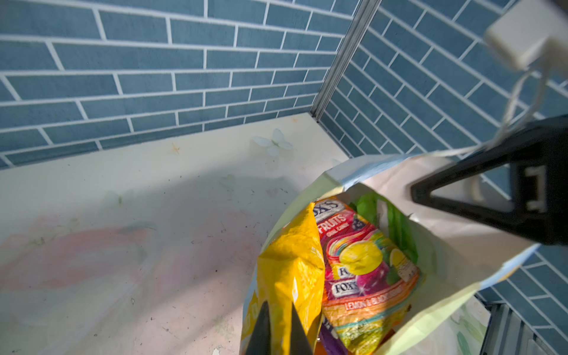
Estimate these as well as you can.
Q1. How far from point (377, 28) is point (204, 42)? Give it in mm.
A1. Around 459 millimeters, point to point.

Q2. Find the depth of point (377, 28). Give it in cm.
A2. It's 53.0 centimeters away.

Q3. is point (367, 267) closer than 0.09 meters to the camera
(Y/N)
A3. N.

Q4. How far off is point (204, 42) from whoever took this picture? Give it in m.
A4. 0.371 meters, roughly.

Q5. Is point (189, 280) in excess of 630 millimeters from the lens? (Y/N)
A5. N.

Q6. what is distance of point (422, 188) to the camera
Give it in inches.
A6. I'd say 6.7 inches.

